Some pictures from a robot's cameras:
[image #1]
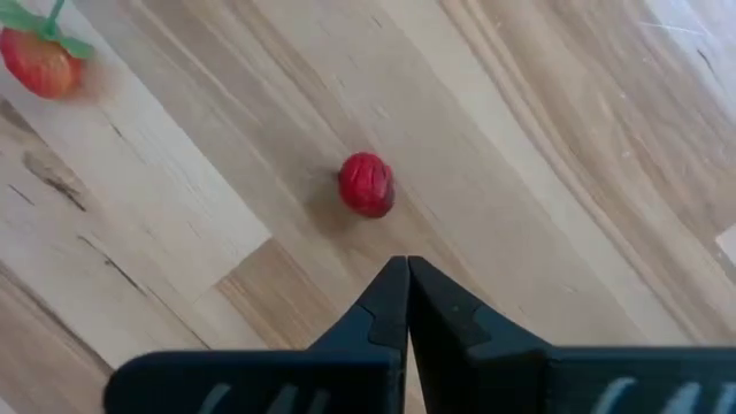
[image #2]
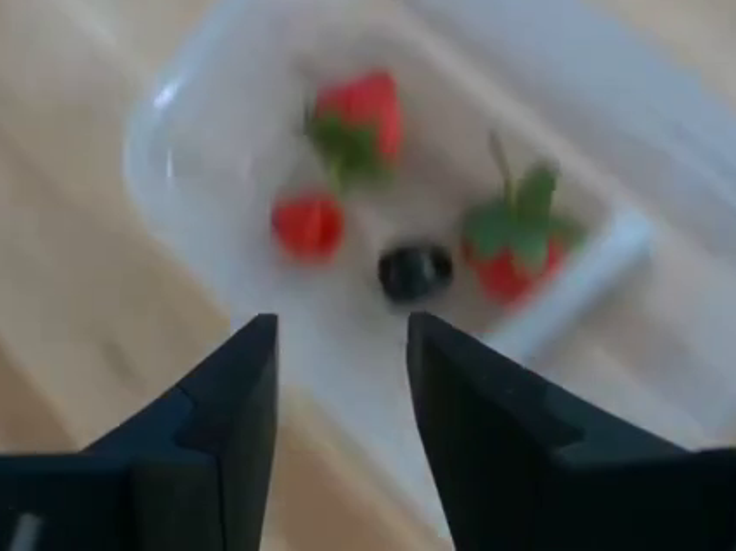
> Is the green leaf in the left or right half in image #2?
Right.
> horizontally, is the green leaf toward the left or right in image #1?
Left.
